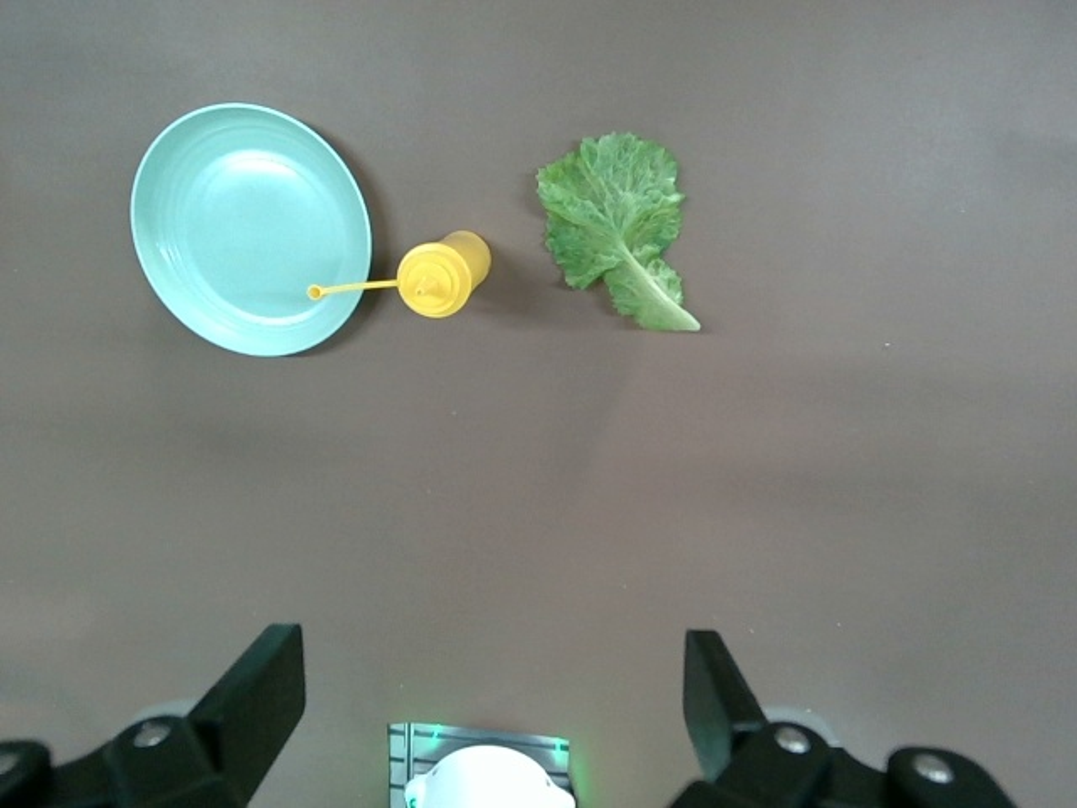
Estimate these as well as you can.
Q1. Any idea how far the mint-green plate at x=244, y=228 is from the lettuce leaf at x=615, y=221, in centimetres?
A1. 30.8 centimetres

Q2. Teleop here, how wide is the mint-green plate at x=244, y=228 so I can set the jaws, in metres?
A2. 0.198 metres

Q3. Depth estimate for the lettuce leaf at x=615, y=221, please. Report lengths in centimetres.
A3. 51.2 centimetres

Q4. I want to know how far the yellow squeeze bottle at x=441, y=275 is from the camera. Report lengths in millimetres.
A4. 404 millimetres

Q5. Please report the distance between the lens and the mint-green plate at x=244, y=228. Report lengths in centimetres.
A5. 54.3 centimetres

